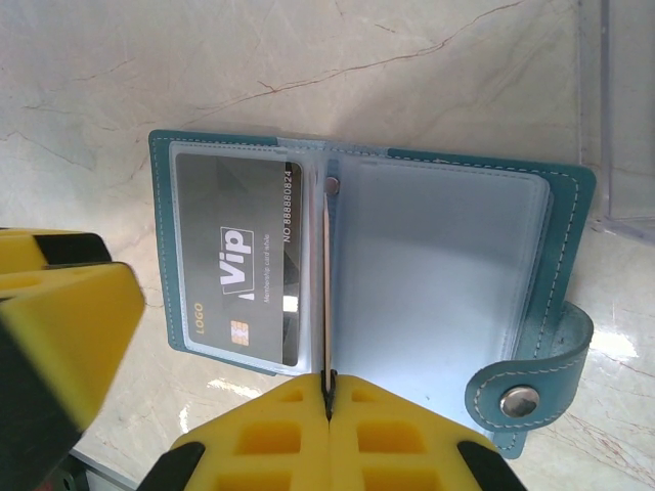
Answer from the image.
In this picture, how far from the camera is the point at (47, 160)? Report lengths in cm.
Close to 21.4 centimetres.
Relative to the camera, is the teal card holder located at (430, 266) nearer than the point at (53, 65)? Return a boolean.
True
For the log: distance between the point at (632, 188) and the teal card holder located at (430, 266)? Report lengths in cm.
~5.9 centimetres
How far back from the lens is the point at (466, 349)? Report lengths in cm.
13.6 centimetres.
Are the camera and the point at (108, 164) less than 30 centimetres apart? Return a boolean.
True
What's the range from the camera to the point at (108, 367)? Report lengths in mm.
Maybe 100 millimetres.
